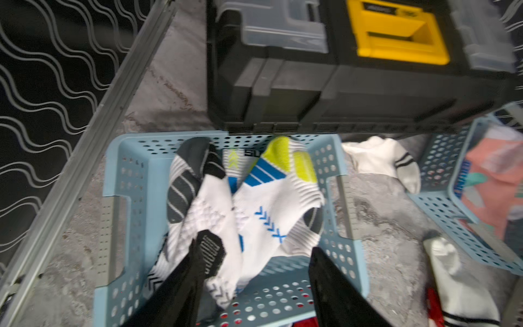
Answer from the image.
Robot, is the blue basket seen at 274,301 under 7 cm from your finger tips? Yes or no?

No.

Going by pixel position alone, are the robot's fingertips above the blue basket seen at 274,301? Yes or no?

Yes.

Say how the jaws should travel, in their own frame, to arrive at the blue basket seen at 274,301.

2.2 cm right, 16.9 cm down, 6.5 cm forward.

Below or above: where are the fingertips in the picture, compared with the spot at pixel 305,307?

Above.

